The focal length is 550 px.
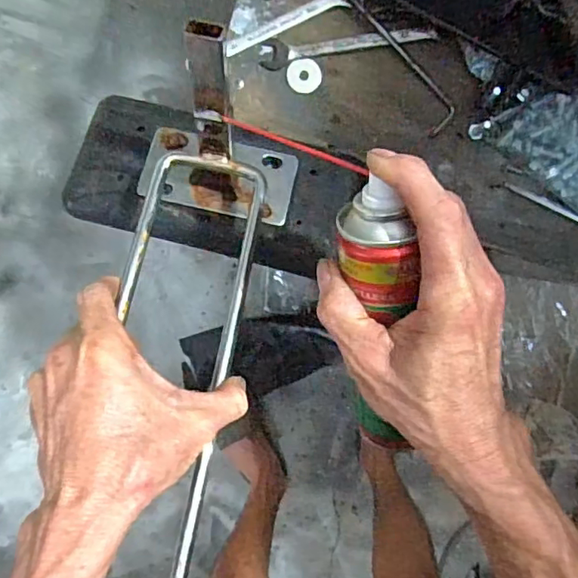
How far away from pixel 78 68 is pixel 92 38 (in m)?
0.064

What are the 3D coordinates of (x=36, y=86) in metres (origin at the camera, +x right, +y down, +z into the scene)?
(-0.494, -0.397, 1.094)

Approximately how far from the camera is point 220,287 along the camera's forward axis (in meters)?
1.120

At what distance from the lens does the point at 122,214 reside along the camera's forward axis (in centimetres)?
42.0

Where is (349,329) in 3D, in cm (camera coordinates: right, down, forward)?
(3.1, 2.0, 27.7)

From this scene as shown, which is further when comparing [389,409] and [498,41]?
[498,41]

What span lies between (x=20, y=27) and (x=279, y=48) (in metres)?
0.850

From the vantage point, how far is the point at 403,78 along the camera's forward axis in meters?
0.493

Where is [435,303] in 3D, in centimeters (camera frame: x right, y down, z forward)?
(6.7, 0.7, 25.0)

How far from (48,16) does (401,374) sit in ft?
3.700

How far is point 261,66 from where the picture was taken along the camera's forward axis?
0.488 metres

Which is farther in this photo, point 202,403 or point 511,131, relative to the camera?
point 511,131

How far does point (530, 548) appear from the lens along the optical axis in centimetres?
26.5

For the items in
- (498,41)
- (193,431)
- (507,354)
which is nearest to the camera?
(193,431)

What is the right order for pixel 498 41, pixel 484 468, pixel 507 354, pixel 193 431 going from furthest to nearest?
1. pixel 507 354
2. pixel 498 41
3. pixel 193 431
4. pixel 484 468

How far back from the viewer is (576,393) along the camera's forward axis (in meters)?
1.155

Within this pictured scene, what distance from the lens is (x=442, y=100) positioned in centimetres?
49.2

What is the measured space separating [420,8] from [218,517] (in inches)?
40.72

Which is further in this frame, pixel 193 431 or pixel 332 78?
pixel 332 78

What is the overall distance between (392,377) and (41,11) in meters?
1.135

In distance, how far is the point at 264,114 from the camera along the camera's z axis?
0.491 meters

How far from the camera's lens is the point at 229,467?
1.174 meters

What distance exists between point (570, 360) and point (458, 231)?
41.27 inches
